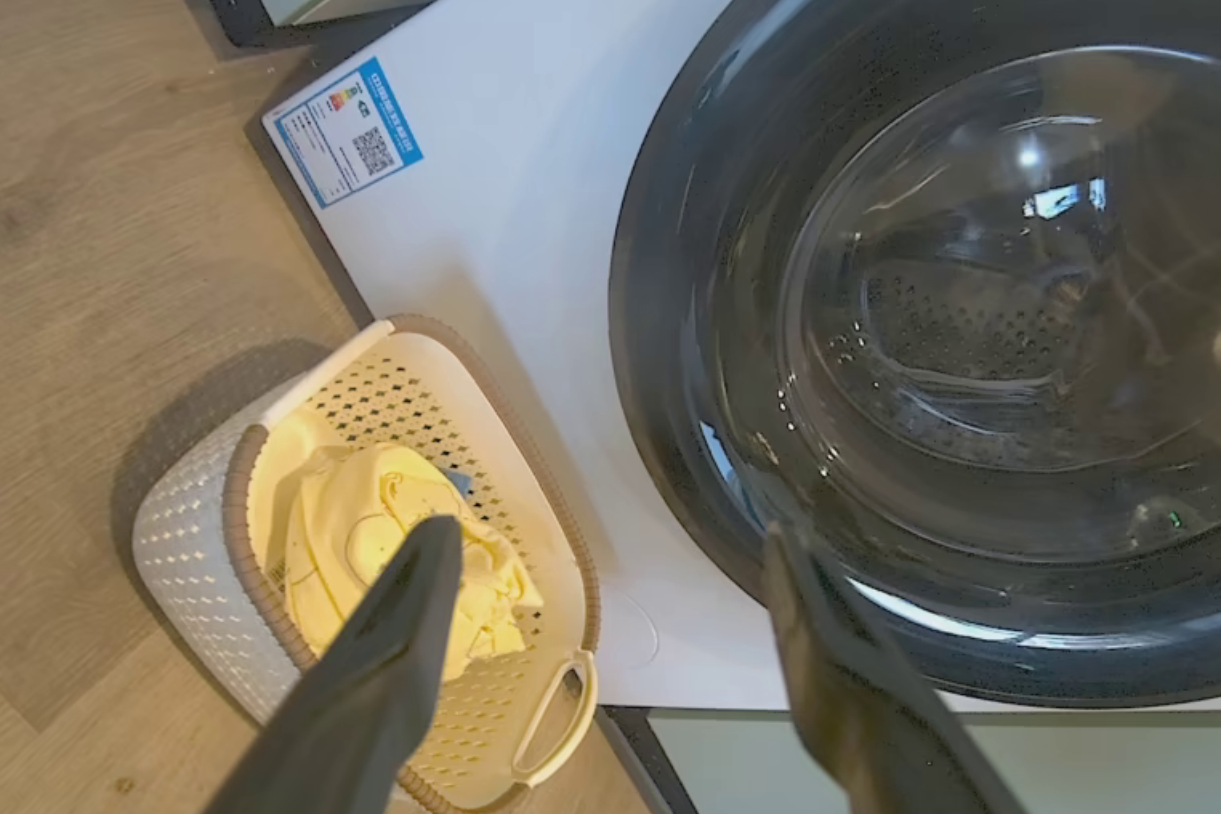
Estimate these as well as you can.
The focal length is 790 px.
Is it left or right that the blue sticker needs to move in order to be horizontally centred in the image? Right.
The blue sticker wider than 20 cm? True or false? False.
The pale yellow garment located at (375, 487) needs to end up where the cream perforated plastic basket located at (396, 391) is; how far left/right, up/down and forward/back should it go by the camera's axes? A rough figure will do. Right: 0 cm, up: 7 cm, forward: 4 cm.
